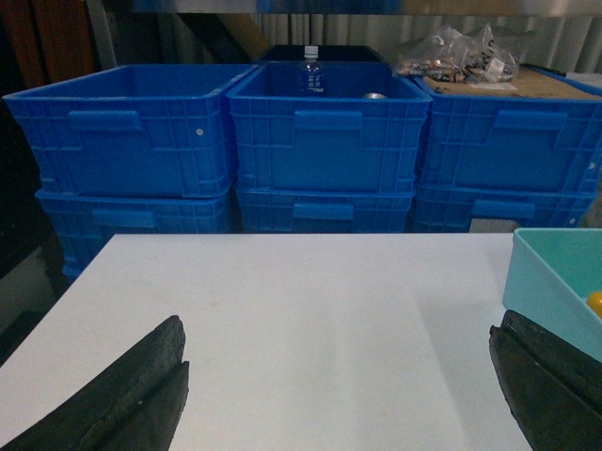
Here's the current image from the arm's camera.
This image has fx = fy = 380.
### Give a pixel on any box, and its distance along the optical axis in centimeters.
[554, 283], 36.0 centimetres

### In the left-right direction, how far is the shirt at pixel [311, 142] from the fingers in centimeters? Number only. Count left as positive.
no shirt visible

